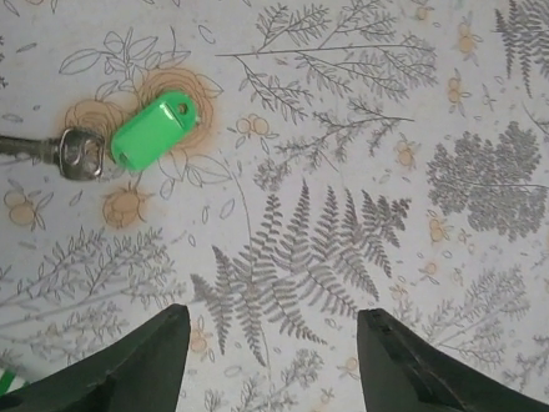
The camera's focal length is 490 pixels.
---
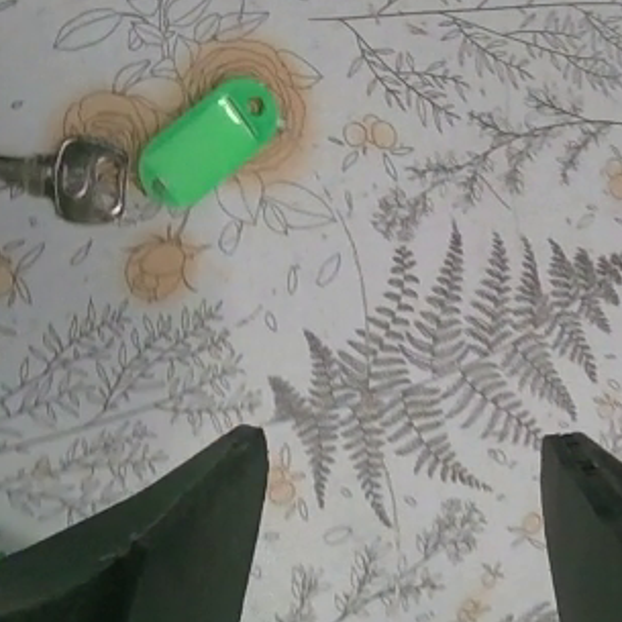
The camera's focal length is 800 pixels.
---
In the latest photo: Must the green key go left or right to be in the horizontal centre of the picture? right
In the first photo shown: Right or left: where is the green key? left
